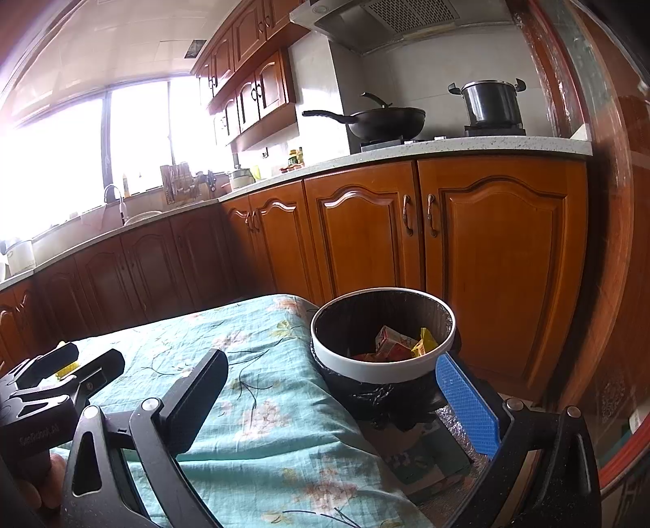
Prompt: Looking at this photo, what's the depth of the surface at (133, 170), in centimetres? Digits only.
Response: 136.0

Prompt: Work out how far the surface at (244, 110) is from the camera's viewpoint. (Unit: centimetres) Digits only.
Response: 135.2

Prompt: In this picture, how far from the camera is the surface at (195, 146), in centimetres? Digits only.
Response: 173.7

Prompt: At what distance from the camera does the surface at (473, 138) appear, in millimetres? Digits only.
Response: 411

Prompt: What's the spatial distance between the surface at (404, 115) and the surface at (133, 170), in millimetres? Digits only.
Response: 1923

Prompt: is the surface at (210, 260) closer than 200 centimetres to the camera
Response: yes

